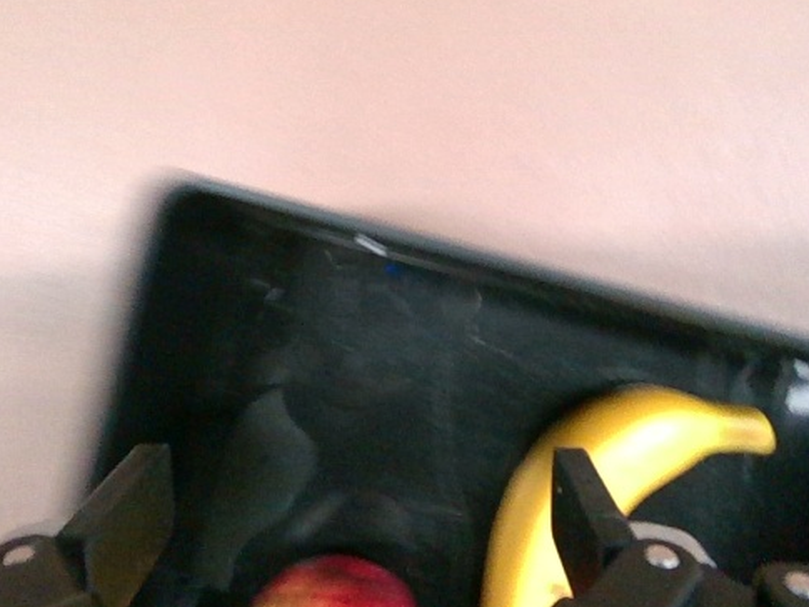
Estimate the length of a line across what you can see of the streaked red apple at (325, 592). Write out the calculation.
True span ≈ 6.0 cm
Edge pixels: (261, 592), (411, 592)
Apparent span = 411 - 261 = 150 px
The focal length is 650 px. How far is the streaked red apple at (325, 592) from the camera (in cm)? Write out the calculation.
Distance from the camera = focal length × true span / apparent span = 650 × 6.0 / 150 = 26.0 cm
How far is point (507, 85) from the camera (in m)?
0.291
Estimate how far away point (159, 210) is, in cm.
20.4
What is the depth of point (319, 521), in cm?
29.1
